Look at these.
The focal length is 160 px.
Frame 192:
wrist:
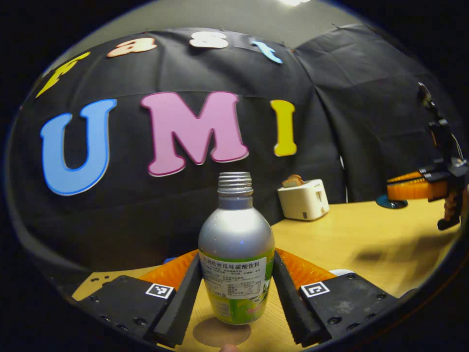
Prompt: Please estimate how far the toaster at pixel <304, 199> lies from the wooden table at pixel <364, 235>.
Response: It's about 29.7 cm.

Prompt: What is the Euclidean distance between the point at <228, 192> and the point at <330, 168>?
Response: I'd say 86.2 cm.

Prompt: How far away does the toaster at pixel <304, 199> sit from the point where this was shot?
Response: I'd estimate 55.2 cm.

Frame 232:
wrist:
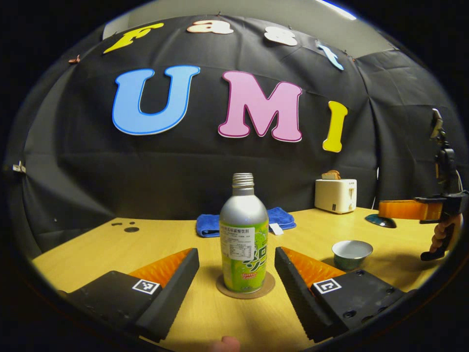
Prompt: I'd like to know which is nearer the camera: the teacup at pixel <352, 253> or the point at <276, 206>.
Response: The teacup at pixel <352, 253> is closer to the camera.

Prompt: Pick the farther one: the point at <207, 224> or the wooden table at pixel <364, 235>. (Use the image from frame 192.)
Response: The wooden table at pixel <364, 235> sits farther back.

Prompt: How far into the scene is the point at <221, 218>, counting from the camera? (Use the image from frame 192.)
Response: The camera is 10.1 cm from the point at <221, 218>.

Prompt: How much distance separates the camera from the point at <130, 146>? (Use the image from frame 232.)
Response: It's about 43.5 cm away.

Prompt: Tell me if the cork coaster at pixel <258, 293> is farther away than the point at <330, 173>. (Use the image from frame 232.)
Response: nope

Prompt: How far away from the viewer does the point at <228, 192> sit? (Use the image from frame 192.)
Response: It's about 10.2 cm away.

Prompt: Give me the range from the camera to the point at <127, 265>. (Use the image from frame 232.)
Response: About 20.2 cm.

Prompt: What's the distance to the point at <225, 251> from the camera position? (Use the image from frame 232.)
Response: About 17.3 cm.

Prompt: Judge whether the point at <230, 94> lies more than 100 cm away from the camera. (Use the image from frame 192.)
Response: nope

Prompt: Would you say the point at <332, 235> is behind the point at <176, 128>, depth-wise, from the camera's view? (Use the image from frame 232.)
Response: nope

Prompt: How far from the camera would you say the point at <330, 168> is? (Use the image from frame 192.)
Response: The camera is 76.7 cm from the point at <330, 168>.

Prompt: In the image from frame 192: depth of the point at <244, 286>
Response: It's roughly 8.6 cm from the lens.

